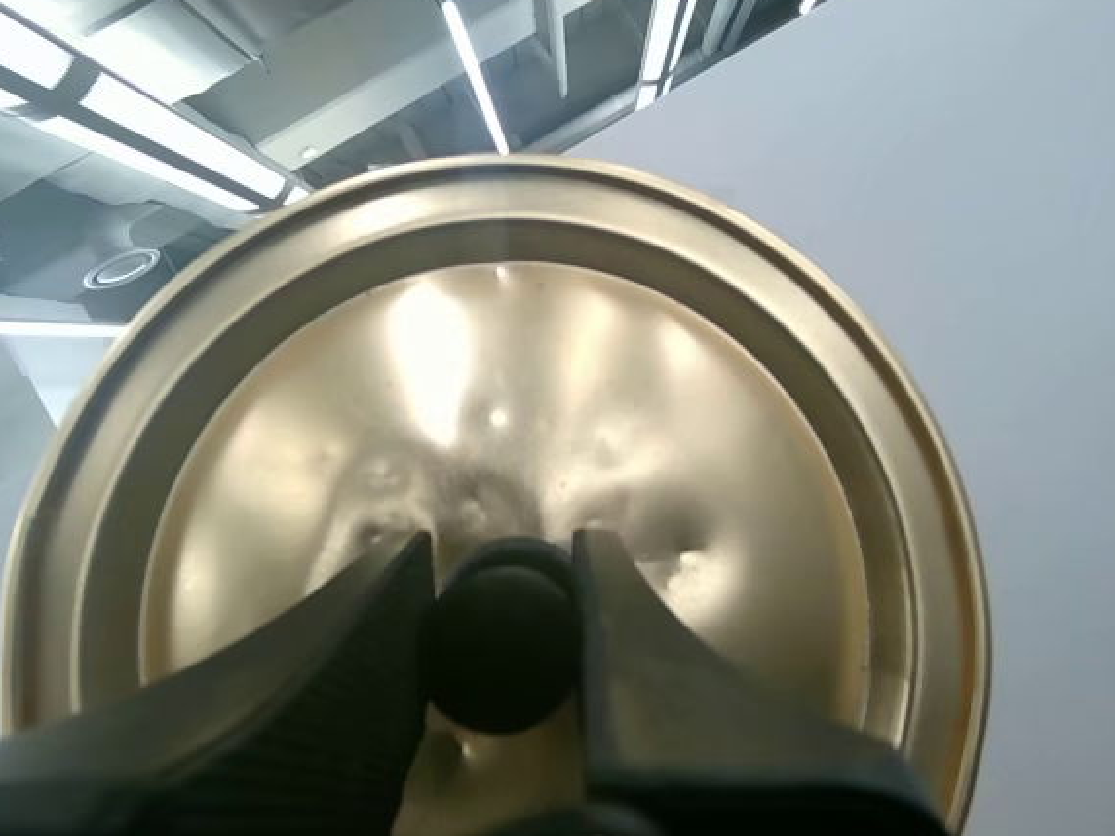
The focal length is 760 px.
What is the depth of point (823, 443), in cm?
14.9
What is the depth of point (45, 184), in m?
3.206
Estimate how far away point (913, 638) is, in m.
0.138
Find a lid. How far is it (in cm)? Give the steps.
Location: (474, 351)
Edge pixels: (67, 422), (967, 513)
Size in pixels = sqrt((967 - 67)^2 + (513 - 422)^2) = 905 px
Real size: about 16.4 cm
Depth = focal length * real size / size in pixels = 760 * 16.4 / 905 = 13.8 cm
